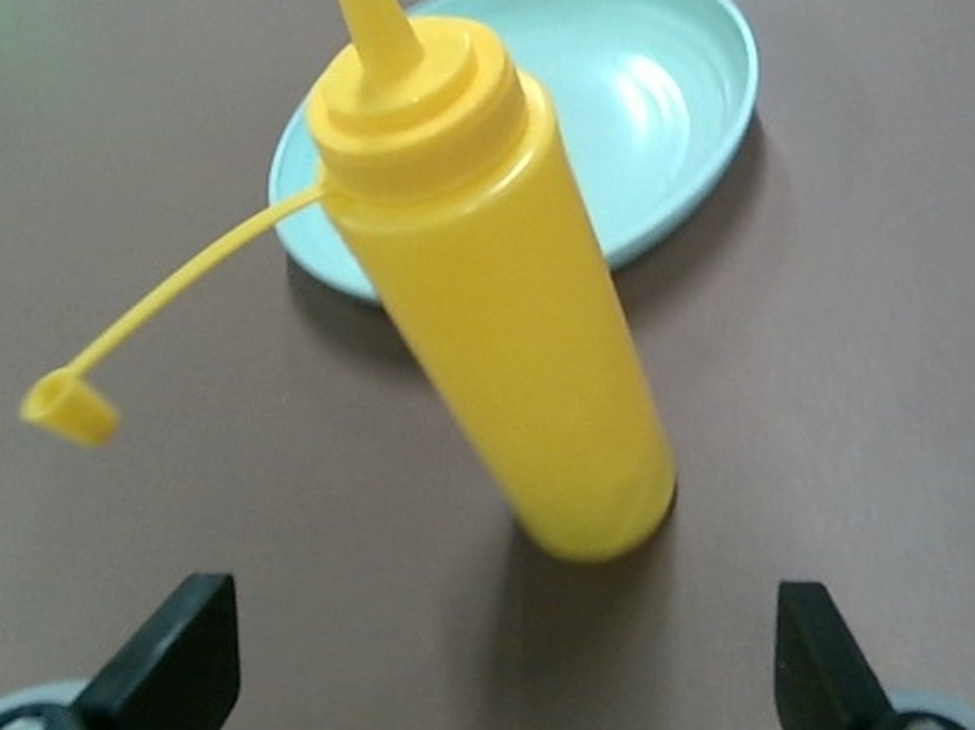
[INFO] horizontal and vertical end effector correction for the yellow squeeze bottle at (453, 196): left 1.0 cm / up 7.2 cm
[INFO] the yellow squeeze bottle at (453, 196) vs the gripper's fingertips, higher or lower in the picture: higher
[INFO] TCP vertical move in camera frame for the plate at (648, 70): up
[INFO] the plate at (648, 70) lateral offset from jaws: right 4.2 cm
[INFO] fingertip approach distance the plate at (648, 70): 23.2 cm
